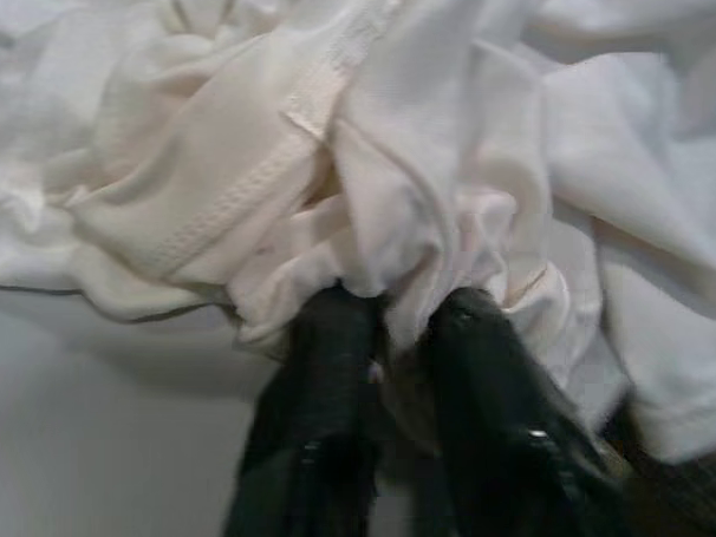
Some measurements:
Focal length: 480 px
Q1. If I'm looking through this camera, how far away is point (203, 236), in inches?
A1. Somewhere near 3.6 inches.

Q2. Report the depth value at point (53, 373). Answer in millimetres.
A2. The depth is 90 millimetres.

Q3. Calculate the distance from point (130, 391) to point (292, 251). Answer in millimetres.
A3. approx 40 millimetres

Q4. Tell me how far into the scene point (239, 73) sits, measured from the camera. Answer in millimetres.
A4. 86 millimetres or so.

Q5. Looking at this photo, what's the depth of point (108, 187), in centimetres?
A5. 10.0 centimetres from the camera.

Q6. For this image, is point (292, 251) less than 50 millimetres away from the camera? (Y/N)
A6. N

